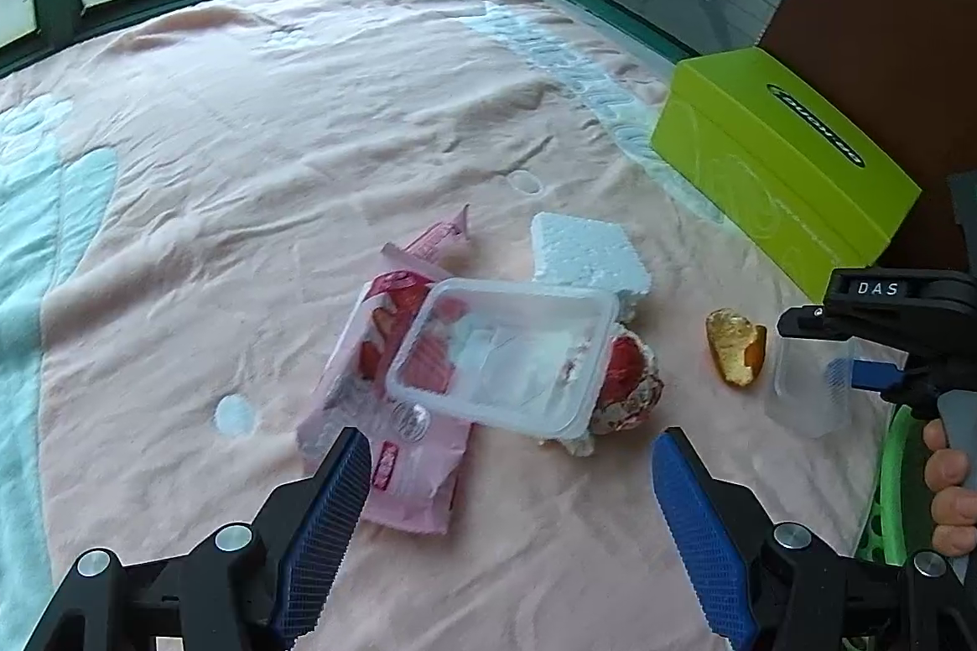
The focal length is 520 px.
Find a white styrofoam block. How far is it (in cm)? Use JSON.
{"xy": [572, 251], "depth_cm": 27.0}
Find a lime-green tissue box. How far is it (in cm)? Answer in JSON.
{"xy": [744, 129], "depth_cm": 33.4}
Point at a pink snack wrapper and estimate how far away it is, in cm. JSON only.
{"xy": [418, 447], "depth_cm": 19.8}
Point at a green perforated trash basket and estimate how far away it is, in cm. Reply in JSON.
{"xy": [897, 527], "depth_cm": 20.2}
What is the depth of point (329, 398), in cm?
18.8
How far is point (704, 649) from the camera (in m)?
0.178
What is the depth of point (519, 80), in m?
0.426
